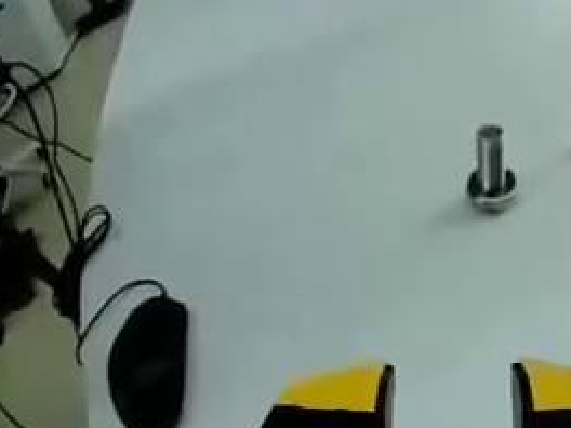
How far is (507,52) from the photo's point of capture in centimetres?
42.5

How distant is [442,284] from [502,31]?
33.3 centimetres

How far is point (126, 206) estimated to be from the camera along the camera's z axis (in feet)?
1.538

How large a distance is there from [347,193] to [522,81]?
0.689 ft

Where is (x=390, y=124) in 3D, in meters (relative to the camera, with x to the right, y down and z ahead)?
(0.096, -0.083, 0.412)

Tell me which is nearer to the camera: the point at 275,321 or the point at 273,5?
the point at 275,321

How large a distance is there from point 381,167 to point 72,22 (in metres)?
3.891

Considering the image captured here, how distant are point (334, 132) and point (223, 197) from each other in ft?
0.396

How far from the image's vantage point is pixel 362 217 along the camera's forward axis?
35.6 cm

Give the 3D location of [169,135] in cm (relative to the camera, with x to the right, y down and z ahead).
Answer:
(-14.0, -8.7, 52.5)

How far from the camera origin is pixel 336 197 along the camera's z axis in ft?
1.240

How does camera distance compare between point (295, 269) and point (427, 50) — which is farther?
point (427, 50)

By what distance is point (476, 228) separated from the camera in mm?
313

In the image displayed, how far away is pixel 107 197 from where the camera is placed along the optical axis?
0.492 m

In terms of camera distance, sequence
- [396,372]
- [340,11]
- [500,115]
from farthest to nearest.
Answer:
[340,11]
[500,115]
[396,372]

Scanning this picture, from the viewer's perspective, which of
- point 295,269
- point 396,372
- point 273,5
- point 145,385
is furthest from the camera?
point 273,5

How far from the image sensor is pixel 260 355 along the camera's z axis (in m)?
0.315

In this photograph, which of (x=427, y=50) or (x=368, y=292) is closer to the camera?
(x=368, y=292)

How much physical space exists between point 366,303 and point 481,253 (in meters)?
0.088

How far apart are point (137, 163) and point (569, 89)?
469mm

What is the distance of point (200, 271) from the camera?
380mm

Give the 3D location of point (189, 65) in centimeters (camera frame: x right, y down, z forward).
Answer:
(-14.7, -20.1, 62.3)

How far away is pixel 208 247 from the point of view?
1.291ft
